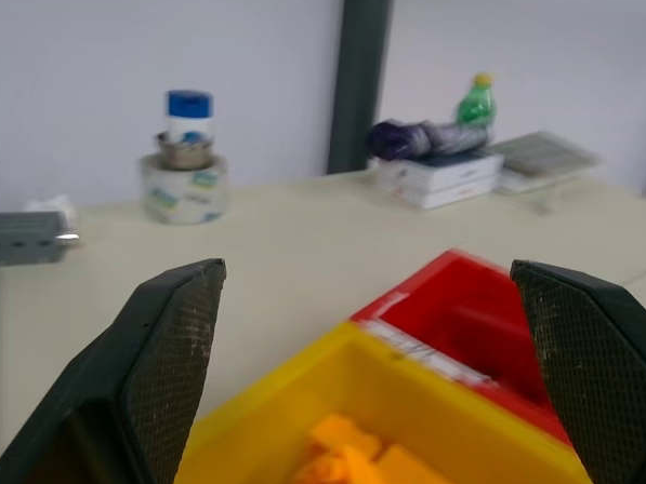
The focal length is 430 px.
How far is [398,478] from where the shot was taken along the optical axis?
196 mm

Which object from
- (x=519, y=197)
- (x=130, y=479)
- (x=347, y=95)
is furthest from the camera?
(x=347, y=95)

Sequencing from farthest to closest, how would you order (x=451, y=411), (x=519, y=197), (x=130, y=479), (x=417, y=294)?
1. (x=519, y=197)
2. (x=417, y=294)
3. (x=451, y=411)
4. (x=130, y=479)

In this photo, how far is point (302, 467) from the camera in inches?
8.13

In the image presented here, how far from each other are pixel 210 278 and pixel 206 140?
401 mm

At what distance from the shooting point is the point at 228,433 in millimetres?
163

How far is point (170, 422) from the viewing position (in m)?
0.07

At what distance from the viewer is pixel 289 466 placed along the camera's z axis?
0.672 feet

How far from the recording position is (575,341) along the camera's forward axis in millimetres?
75

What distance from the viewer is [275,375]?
0.622 feet

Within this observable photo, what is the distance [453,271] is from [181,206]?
0.992 feet

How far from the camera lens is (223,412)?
0.17m

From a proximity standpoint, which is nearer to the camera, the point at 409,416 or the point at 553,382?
the point at 553,382

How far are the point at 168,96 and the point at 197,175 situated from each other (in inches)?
3.30

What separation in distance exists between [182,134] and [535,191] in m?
0.53

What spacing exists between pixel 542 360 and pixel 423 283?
177 millimetres

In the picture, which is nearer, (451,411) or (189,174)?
(451,411)

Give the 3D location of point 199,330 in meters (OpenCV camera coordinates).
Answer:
(-0.024, 0.017, 0.084)

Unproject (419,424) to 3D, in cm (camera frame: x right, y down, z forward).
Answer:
(4.5, 8.6, 20.1)

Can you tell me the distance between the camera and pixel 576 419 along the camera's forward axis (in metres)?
0.07

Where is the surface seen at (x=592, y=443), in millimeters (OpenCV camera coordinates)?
(45, 34, 70)

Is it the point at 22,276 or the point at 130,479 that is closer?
the point at 130,479

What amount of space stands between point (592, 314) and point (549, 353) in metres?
0.02
